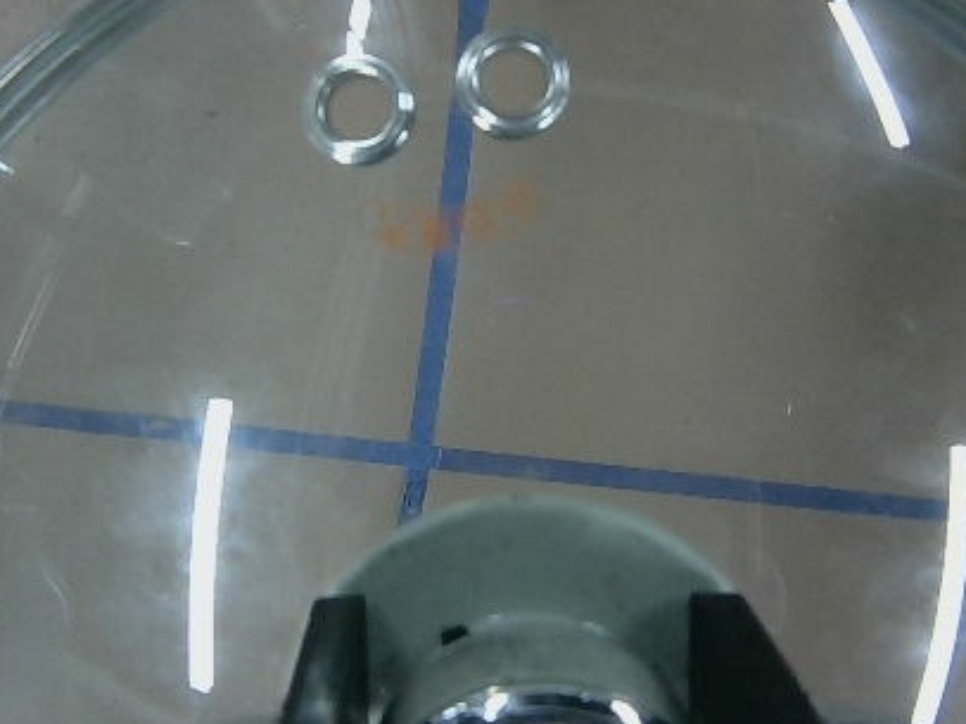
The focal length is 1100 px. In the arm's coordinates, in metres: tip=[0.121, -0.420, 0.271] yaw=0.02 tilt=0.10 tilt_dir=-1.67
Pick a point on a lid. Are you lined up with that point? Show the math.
Lid: pixel (618, 188)
Going straight down, the gripper lands at: (530, 663)
Gap right in the image ~ 0.050 m
Gap up in the image ~ 0.034 m
Image right, in the arm's axes = (cos(yaw), sin(yaw)) = (cos(0.02), sin(0.02)) = (1.000, 0.020)
Image up, in the arm's axes = (-sin(yaw), cos(yaw)) = (-0.020, 1.000)
Move = gap right * image right + gap up * image up = 0.050 * (1.000, 0.020) + 0.034 * (-0.020, 1.000) = (0.049, 0.035) m
Target = tip + move = (0.121, -0.420) + (0.049, 0.035) = (0.170, -0.385) m
Distance to move = sqrt(0.049**2 + 0.035**2) = 0.060 m
Lined up (within 0.02 m)? 0.060 >= 0.02, so no
